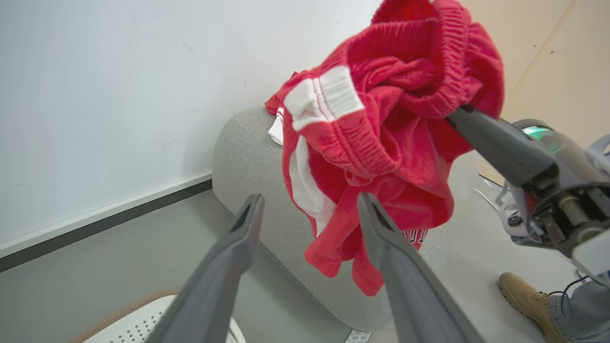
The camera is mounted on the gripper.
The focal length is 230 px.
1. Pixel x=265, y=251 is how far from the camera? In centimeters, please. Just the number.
60.3
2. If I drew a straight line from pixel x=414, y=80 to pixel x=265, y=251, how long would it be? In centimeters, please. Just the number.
55.8
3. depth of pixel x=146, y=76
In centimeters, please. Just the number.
48.0
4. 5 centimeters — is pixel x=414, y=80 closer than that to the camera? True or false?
false
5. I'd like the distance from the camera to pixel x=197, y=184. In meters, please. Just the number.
0.745
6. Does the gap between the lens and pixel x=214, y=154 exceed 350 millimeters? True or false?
true
